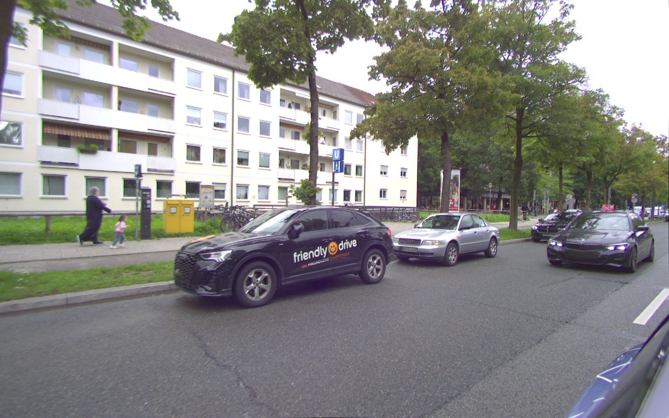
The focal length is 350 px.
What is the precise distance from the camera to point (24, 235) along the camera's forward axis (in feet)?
33.2

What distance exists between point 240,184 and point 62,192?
12703 mm

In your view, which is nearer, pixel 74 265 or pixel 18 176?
pixel 74 265

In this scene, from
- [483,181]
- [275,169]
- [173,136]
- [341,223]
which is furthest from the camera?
[483,181]

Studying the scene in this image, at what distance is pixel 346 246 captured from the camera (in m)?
6.51

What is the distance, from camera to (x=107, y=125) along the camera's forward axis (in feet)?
78.7

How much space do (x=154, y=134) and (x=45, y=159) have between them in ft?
23.7

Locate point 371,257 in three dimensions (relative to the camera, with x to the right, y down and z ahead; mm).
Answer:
(839, 1024, 6968)

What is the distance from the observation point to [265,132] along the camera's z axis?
3267cm

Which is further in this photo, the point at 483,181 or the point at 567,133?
the point at 483,181

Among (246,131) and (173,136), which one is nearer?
(173,136)

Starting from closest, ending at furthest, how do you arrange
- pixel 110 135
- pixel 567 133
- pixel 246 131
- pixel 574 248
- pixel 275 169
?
1. pixel 574 248
2. pixel 567 133
3. pixel 110 135
4. pixel 246 131
5. pixel 275 169

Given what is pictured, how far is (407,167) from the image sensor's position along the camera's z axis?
47.4 meters

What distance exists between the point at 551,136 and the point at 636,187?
31.0 meters

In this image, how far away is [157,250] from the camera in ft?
31.1

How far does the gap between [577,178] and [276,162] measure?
7014 centimetres

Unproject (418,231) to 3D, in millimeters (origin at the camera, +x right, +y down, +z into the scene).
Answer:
(2432, 713, 9530)

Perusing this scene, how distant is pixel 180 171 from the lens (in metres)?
27.4

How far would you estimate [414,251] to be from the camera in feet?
30.3

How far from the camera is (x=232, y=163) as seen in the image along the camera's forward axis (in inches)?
1187

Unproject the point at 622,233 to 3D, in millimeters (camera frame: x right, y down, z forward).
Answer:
(7182, 665, 8502)

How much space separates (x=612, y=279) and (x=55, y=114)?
28.7 m

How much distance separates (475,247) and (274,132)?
26025mm
